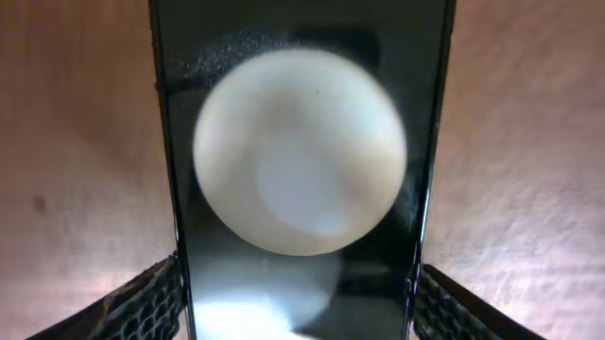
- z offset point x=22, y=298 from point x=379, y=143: 0.022 metres
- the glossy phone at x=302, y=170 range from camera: 0.088 metres
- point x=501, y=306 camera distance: 0.099 metres
